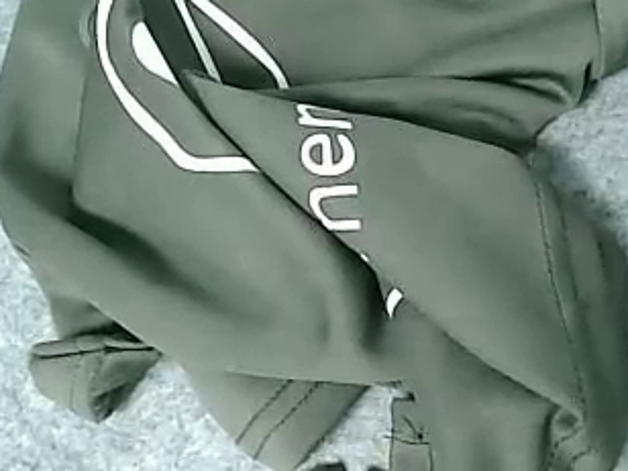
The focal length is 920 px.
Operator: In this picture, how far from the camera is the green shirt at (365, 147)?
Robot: about 20.1 centimeters
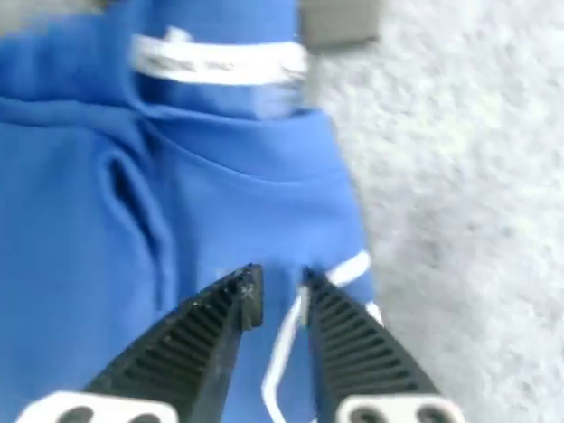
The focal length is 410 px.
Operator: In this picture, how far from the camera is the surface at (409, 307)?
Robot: about 16.9 centimeters
